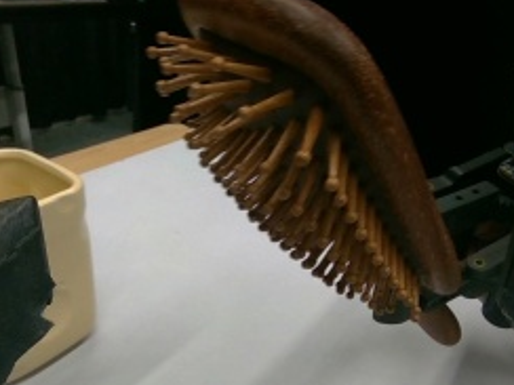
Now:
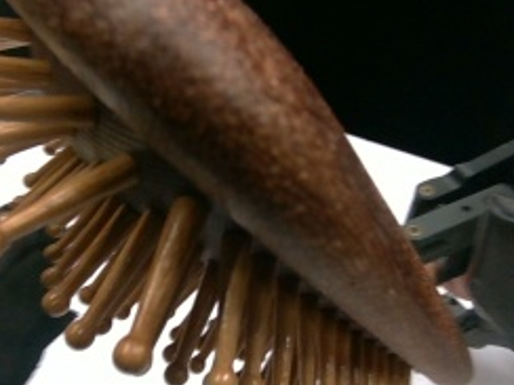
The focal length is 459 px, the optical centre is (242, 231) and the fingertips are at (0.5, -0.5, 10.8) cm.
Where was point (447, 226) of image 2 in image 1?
[446, 209]
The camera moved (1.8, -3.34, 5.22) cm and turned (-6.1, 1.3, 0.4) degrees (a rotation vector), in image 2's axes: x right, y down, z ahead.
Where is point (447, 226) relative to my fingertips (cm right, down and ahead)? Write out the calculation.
In image 1: (446, 209)
Lens distortion: small
Corrected for the turn = (446, 209) rotated by (6.1, -1.3, -0.4) degrees = (435, 159)
Disparity in y = 159 - 226 = -67 px
Pixels from centre = 159 - 231 = -72 px
Depth = (focal length * move down - pixels from centre * move ahead) / disparity = (459 * (-3.34) - (-72) * 5.22) / (-67) = (-1533.06 - (-375.84)) / (-67) = -1157.22 / (-67) = 17.3 cm
Right of the camera = (x - centre x) * depth / focal length = (447 - 242) * 17.3 / 459 = 7.7 cm
Down from the camera = (y - centre y) * depth / focal length = (226 - 231) * 17.3 / 459 = -0.2 cm
From the fingertips = (right, down, depth) - fingertips = (7.7, -0.2, 17.3) - (0.5, -0.5, 10.8) = (7.2, 0.3, 6.5) cm
Is that point where the fingertips would close? no
